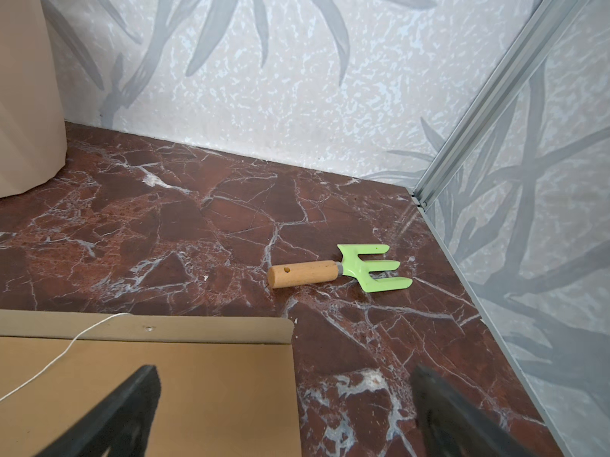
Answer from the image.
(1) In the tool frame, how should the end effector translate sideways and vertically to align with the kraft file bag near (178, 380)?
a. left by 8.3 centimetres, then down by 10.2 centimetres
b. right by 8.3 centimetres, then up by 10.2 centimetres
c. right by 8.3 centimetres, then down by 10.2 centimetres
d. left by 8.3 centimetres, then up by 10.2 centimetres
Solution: a. left by 8.3 centimetres, then down by 10.2 centimetres
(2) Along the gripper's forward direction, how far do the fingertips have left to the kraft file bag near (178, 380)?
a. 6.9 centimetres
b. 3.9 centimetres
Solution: a. 6.9 centimetres
